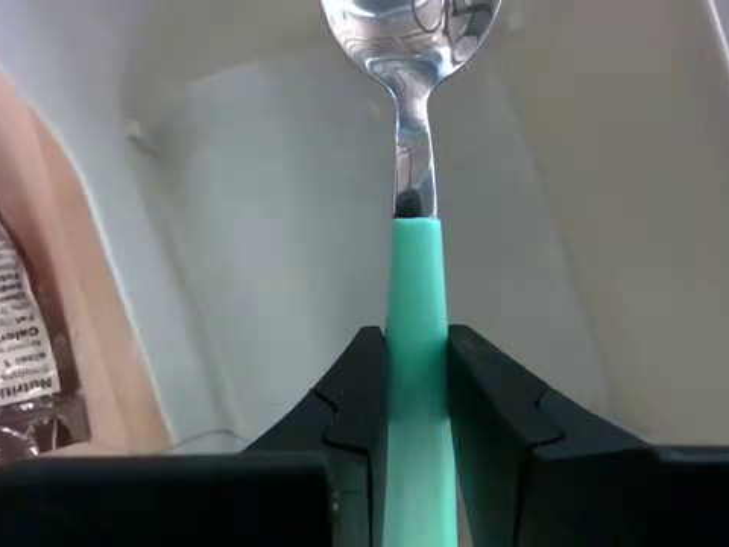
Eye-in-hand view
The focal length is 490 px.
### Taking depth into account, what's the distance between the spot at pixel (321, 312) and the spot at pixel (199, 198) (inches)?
2.2

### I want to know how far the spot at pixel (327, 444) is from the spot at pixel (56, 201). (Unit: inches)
5.8

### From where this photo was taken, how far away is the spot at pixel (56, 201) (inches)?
6.4

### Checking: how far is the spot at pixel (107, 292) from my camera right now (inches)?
6.4

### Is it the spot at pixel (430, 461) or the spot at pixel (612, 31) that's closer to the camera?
spot at pixel (430, 461)

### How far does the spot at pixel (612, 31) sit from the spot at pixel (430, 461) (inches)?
6.4

